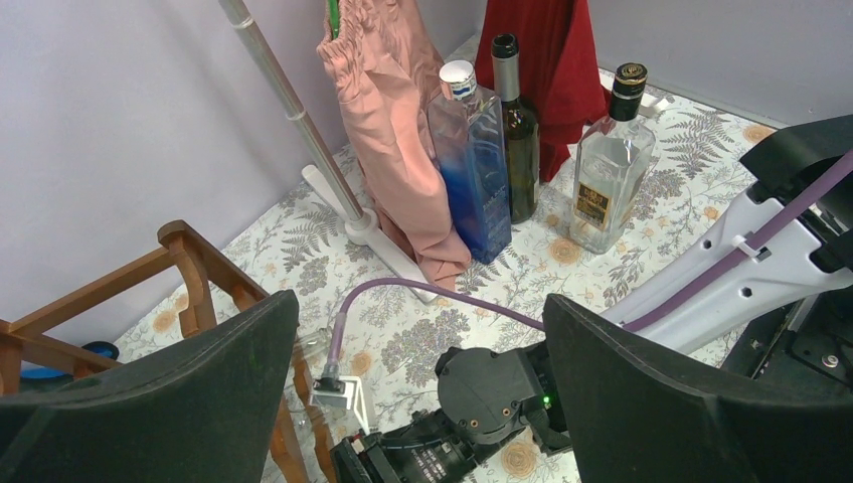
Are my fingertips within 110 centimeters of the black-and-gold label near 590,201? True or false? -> True.
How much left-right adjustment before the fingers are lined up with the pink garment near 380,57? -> Left by 4.9 centimeters.
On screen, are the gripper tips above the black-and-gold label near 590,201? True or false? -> False.
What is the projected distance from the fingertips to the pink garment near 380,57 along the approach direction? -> 36.2 centimeters.
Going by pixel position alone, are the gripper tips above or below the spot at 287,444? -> Above.
